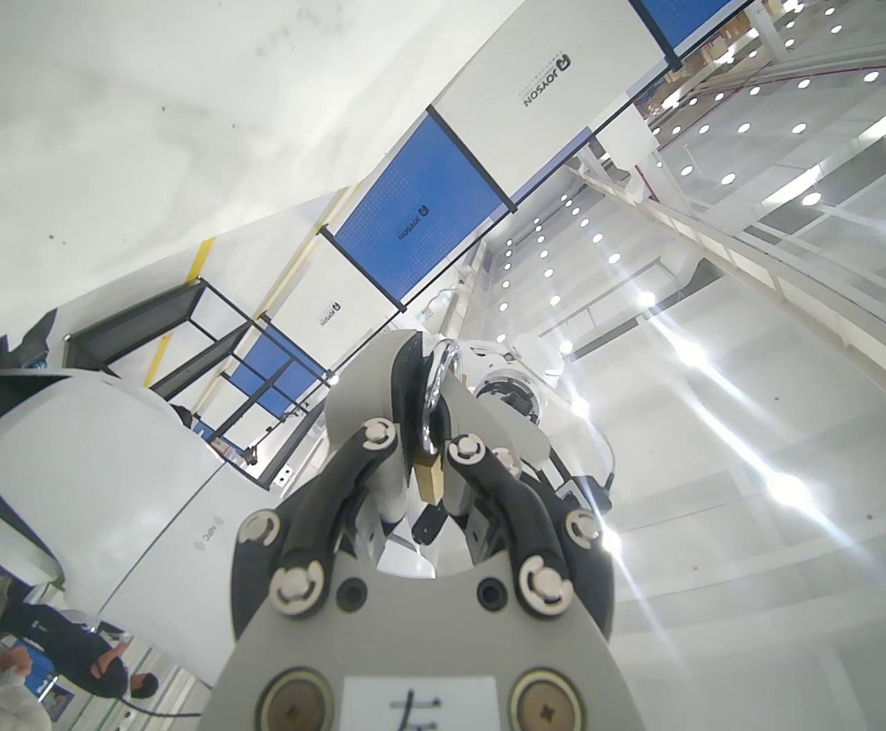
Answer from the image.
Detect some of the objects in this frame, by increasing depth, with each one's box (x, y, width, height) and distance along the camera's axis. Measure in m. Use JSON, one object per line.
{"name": "black metal frame", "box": [63, 280, 143, 94], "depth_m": 1.384}
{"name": "black metal frame", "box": [150, 318, 100, 83], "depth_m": 1.731}
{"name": "black metal frame", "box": [629, 0, 53, 71], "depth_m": 2.021}
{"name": "white partition panel", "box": [435, 0, 227, 195], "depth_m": 2.248}
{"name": "blue partition panel", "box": [335, 117, 167, 182], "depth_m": 2.902}
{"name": "white partition panel", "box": [273, 237, 124, 131], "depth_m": 3.813}
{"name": "blue partition panel", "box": [230, 325, 94, 92], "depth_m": 4.519}
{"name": "white partition panel", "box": [200, 379, 48, 49], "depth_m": 5.413}

